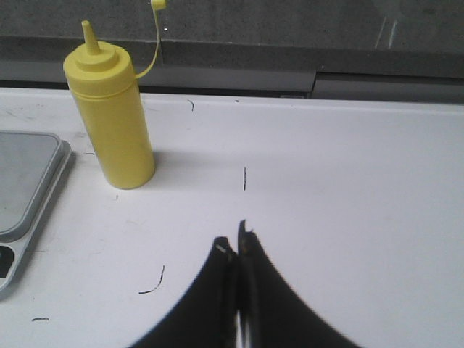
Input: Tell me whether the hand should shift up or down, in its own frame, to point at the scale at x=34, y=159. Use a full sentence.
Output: To aim directly at the scale at x=34, y=159, the end effector must shift, in its own frame, down.
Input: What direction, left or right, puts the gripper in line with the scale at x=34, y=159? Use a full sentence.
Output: In the photo, the scale at x=34, y=159 is found to the left of the gripper.
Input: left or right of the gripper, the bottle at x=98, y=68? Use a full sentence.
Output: Relative to my fingers, the bottle at x=98, y=68 is on my left.
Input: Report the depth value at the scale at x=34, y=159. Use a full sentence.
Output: The scale at x=34, y=159 is at a depth of 41.5 cm.
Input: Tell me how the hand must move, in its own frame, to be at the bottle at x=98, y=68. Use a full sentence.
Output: Measured from the fingertips in gripper coordinates, the bottle at x=98, y=68 lies 12.0 cm to the left, 4.0 cm up and 22.7 cm forward.
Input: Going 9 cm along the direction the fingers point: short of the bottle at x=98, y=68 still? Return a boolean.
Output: True
